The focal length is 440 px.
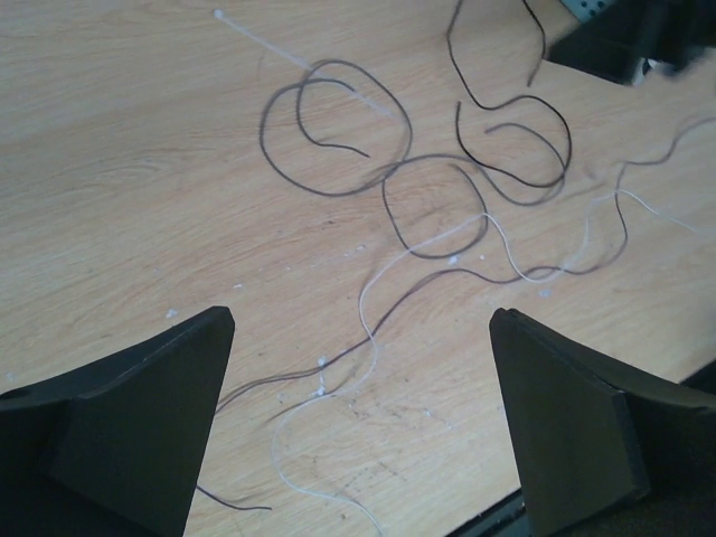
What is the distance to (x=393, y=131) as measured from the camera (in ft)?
1.639

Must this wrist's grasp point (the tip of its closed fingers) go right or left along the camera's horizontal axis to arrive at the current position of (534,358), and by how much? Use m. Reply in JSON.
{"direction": "right", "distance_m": 0.051}

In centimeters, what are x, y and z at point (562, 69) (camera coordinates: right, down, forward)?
(26.5, -26.0, 56.5)

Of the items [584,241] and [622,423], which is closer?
[622,423]

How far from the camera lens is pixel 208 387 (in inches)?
5.03

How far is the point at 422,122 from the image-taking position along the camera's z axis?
1.672 ft

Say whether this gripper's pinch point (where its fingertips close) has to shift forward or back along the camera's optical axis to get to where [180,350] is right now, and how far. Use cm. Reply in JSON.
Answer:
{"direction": "back", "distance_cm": 4.1}

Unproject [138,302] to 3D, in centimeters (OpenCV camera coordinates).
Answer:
(-20.9, 3.1, 41.2)

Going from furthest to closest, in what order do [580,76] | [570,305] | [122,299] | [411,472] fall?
[580,76] > [570,305] > [411,472] > [122,299]

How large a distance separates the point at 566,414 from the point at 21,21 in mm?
583

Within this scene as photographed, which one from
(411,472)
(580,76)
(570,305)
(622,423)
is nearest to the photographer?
(622,423)

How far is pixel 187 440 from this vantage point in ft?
0.370

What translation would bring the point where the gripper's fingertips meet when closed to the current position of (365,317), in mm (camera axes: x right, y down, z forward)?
(13, 31, 305)

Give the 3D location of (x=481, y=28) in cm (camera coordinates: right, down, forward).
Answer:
(15.6, -30.6, 55.1)

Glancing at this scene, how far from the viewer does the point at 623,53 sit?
0.321 meters

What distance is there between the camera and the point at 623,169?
557 mm

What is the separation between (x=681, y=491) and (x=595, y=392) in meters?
0.021

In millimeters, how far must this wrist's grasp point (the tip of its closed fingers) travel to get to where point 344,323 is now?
302

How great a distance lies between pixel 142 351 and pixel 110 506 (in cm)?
3.2

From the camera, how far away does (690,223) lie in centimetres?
56.4

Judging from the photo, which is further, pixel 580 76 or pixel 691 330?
pixel 580 76

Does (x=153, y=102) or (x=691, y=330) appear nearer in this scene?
(x=153, y=102)

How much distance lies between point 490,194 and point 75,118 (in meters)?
0.447

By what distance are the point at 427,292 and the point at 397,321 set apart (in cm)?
4.7

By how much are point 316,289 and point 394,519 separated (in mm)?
239

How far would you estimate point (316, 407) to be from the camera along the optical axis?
428 millimetres

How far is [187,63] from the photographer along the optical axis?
1.519 feet
